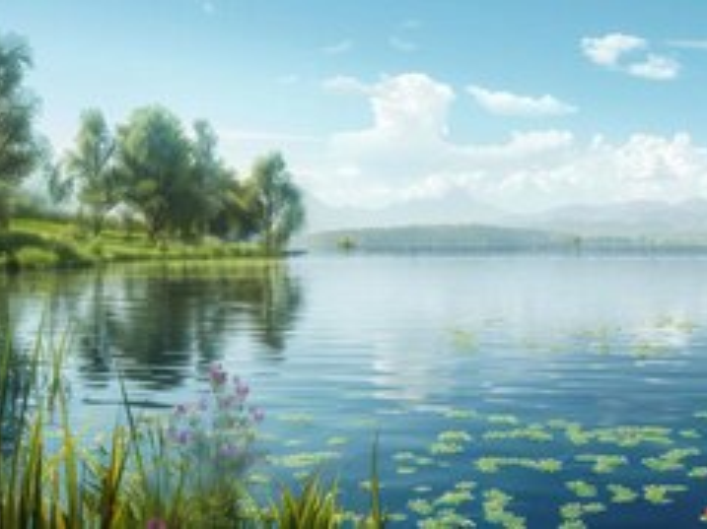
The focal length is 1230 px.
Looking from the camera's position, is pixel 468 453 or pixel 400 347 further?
pixel 400 347

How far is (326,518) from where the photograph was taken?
5591 mm

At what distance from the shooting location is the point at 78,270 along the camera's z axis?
6346 cm

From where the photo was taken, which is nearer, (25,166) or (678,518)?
(678,518)

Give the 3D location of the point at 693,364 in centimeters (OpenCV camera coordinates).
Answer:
(510, 153, 1803)

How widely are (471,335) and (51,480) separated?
18.9m

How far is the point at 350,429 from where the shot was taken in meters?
12.9

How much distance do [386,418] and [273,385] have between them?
12.2 ft

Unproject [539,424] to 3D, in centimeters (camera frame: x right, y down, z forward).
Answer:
(194, 168, 1279)

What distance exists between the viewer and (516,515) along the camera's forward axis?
8.62 m

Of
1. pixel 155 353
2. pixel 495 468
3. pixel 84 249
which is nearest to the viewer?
pixel 495 468

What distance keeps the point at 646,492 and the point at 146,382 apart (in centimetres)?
966

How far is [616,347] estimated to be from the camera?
69.4ft

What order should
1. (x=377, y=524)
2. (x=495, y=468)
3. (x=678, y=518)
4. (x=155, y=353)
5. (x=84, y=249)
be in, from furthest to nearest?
(x=84, y=249) > (x=155, y=353) > (x=495, y=468) > (x=678, y=518) > (x=377, y=524)

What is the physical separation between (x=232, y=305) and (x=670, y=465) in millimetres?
24921

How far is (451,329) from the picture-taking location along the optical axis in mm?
26273

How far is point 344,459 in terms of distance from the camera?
11186 millimetres

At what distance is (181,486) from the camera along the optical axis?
5293 millimetres

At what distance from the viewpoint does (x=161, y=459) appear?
548cm

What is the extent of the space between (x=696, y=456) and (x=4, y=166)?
7022cm

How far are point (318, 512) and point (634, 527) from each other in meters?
3.35

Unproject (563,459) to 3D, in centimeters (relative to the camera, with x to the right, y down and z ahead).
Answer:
(183, 172, 1066)

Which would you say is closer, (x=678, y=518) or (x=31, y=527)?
(x=31, y=527)
